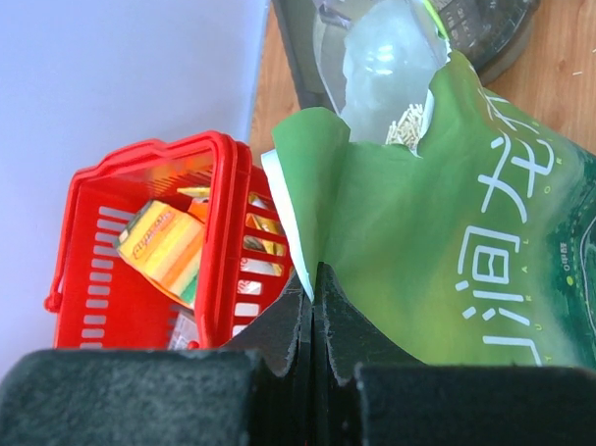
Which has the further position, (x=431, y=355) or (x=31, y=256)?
(x=31, y=256)

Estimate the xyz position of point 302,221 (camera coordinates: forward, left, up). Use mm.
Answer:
(125, -2, 1)

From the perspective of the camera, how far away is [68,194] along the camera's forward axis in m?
0.49

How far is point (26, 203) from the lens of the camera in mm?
501

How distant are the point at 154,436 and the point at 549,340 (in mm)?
208

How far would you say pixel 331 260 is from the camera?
0.14m

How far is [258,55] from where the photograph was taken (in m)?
0.70

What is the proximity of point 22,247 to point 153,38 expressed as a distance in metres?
0.32

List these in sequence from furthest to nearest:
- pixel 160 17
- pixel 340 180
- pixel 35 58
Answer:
pixel 160 17 > pixel 35 58 > pixel 340 180

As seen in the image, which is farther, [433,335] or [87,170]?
[87,170]

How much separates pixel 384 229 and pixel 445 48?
8.8cm

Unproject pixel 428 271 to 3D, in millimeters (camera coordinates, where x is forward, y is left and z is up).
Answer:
(161, -50, -18)

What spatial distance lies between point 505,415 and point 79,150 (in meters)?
0.59

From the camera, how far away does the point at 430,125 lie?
166mm

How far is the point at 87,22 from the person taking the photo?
53.8 cm

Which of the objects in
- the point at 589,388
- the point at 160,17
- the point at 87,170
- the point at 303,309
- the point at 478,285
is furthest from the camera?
the point at 160,17

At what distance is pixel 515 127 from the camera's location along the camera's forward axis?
191 millimetres

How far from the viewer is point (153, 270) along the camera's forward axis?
0.42 m

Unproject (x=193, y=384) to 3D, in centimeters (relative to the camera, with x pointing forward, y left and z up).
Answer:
(3.3, 0.8, -1.2)

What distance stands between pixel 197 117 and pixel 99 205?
21.4 cm

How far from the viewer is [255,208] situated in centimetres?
29.7

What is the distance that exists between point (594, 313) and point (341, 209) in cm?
16.2

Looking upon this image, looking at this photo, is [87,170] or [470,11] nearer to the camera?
[470,11]
